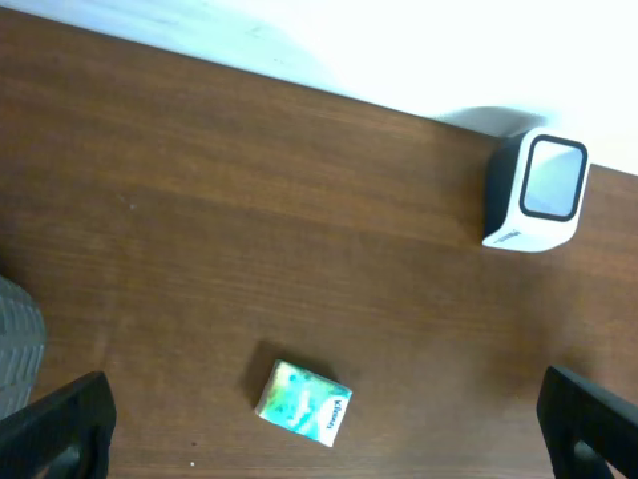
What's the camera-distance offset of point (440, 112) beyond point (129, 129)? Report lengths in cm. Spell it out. seven centimetres
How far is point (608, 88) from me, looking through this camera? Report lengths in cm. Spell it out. forty-two centimetres
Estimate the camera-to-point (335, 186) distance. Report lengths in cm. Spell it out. forty-seven centimetres
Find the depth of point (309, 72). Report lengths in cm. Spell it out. forty-seven centimetres
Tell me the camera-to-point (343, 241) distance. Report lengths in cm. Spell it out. forty-six centimetres
